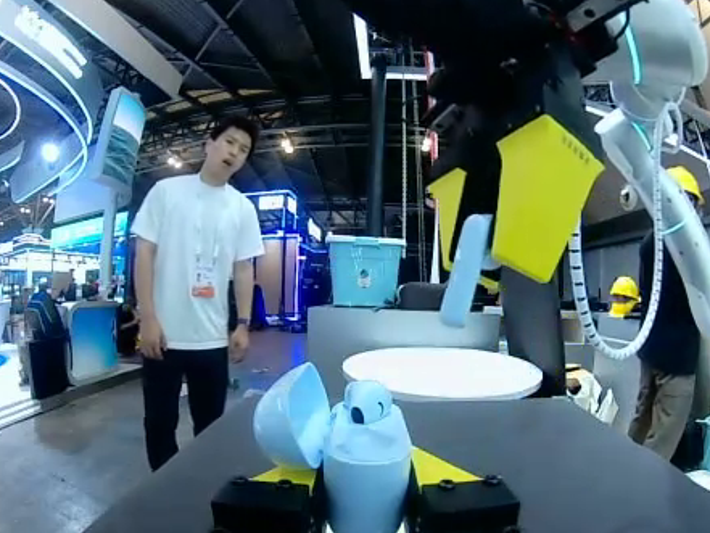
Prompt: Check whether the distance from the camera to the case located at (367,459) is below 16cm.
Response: Yep.

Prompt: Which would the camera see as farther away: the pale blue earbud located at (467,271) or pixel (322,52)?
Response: Pixel (322,52).

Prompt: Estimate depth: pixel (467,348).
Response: About 136cm.

